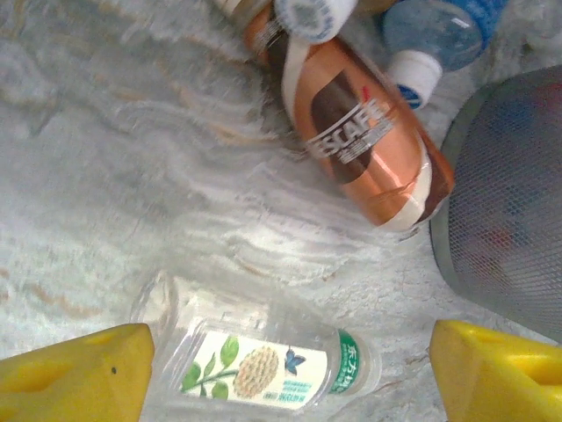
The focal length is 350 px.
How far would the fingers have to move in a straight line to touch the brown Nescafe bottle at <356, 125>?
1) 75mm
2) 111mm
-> 2
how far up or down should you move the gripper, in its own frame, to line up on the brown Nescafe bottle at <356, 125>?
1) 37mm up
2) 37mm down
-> 1
